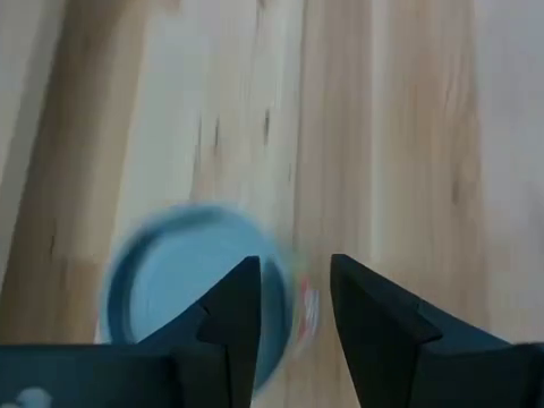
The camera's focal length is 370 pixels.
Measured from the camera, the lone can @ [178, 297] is 5.0 inches away.
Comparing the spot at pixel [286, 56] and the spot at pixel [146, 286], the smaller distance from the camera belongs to the spot at pixel [146, 286].
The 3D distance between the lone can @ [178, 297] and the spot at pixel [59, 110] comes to 6.7 inches.
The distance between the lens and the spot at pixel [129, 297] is 5.0 inches.
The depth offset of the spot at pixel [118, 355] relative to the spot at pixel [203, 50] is -6.9 inches.
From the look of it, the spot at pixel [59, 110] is 8.9 inches from the camera.
